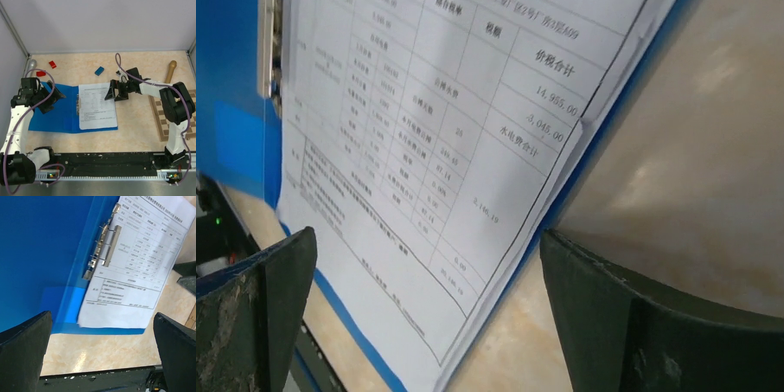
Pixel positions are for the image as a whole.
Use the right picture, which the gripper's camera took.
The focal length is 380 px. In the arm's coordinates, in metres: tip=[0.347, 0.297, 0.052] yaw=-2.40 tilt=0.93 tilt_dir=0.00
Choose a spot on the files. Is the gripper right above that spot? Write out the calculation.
Files: pixel (442, 124)
Going straight down, the gripper lands at: (478, 217)
Gap right in the picture ≈ -0.022 m
Gap up in the picture ≈ 0.040 m
Picture right, in the arm's axes = (cos(yaw), sin(yaw)) = (cos(-2.40), sin(-2.40)) = (-0.737, -0.675)
Picture up, in the arm's axes = (-sin(yaw), cos(yaw)) = (0.675, -0.737)
Move = gap right * picture right + gap up * picture up = -0.022 * (-0.737, -0.675) + 0.040 * (0.675, -0.737) = (0.043, -0.015) m
Target = tip + move = (0.347, 0.297) + (0.043, -0.015) = (0.390, 0.282) m
Distance to move = sqrt(0.043^2 + (-0.015)^2) = 0.046 m
Lined up (within 0.02 m)? 0.046 >= 0.02, so no
